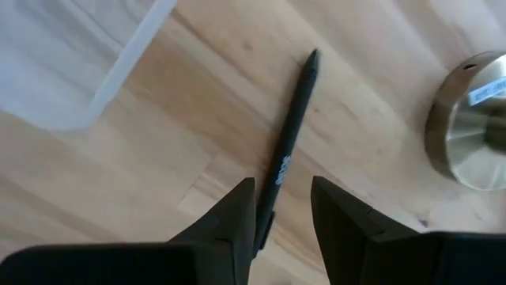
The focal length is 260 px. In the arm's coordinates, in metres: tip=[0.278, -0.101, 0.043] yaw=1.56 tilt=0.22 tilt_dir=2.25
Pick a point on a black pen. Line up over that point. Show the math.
Black pen: pixel (281, 157)
Where the gripper would land: (259, 153)
Error right in the image ≈ 0.013 m
Error up in the image ≈ -0.001 m
Image right, in the arm's axes = (cos(yaw), sin(yaw)) = (cos(1.56), sin(1.56)) = (0.011, 1.000)
Image up, in the arm's axes = (-sin(yaw), cos(yaw)) = (-1.000, 0.011)
Move = error right · image right + error up · image up = 0.013 · (0.011, 1.000) + (-0.001) · (-1.000, 0.011) = (0.001, 0.013) m
New position = tip + move = (0.278, -0.101) + (0.001, 0.013) = (0.279, -0.088) m
Distance to move = √(0.001² + 0.013²) = 0.013 m
Lined up to begin with (within 0.02 m)? 0.013 < 0.02, so yes
